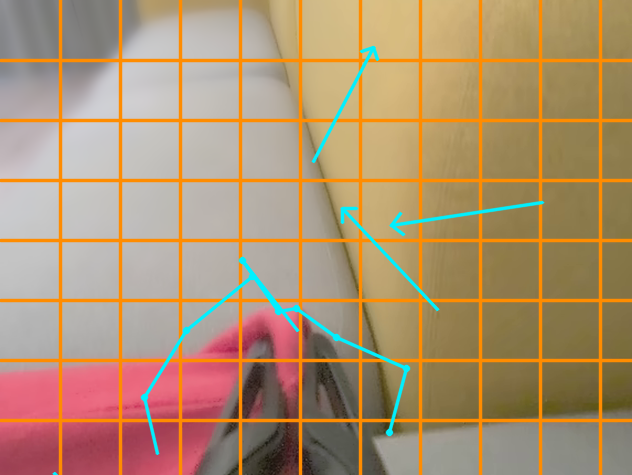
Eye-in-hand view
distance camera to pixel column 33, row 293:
23.7 in.
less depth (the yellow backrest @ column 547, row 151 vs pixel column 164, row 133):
The yellow backrest @ column 547, row 151.
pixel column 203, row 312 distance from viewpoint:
22.1 in.
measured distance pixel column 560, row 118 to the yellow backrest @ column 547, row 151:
0.8 in.
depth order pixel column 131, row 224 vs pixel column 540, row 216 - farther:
Pixel column 131, row 224.
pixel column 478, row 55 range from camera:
15.8 in.
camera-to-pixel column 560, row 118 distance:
14.9 in.
